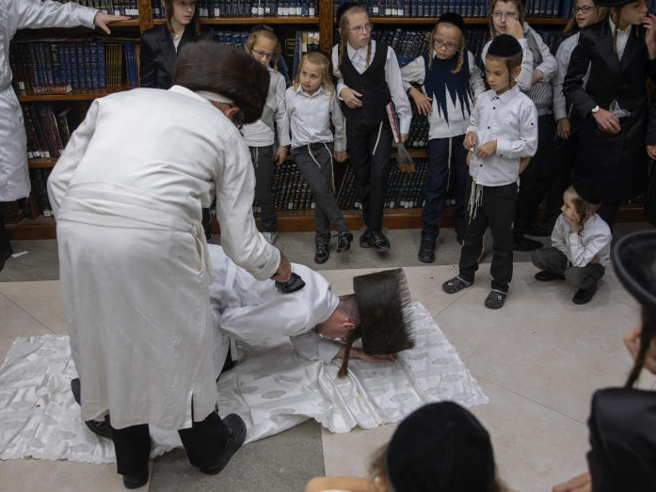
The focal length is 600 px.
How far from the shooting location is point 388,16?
11.6ft

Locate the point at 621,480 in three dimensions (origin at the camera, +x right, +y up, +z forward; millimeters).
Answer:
(404, -323, 828)

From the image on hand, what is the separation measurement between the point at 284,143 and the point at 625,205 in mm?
2301

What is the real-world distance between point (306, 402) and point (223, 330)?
411 millimetres

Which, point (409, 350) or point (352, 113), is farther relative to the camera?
point (352, 113)

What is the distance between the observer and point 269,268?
1850 millimetres

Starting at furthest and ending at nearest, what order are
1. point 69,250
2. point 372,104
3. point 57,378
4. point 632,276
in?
point 372,104 → point 57,378 → point 69,250 → point 632,276

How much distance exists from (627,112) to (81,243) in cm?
284

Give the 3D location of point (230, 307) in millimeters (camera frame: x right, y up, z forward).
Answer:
(-362, -226, 2242)

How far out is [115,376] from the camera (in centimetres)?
169

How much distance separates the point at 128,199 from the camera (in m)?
1.55

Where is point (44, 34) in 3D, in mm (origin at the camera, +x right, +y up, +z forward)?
(-1677, 1254, 3598)

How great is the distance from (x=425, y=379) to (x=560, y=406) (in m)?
0.51

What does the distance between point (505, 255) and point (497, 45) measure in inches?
38.8

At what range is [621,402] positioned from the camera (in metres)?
0.82

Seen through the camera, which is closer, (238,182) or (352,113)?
(238,182)

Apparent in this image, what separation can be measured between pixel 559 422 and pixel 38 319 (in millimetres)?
2341

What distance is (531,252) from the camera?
358 cm

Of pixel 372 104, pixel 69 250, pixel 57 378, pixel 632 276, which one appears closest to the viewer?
pixel 632 276

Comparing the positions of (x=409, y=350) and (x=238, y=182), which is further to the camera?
(x=409, y=350)

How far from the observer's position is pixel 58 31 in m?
3.61

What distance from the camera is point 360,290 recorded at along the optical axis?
231 centimetres

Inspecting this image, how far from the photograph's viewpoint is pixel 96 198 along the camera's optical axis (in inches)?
60.8
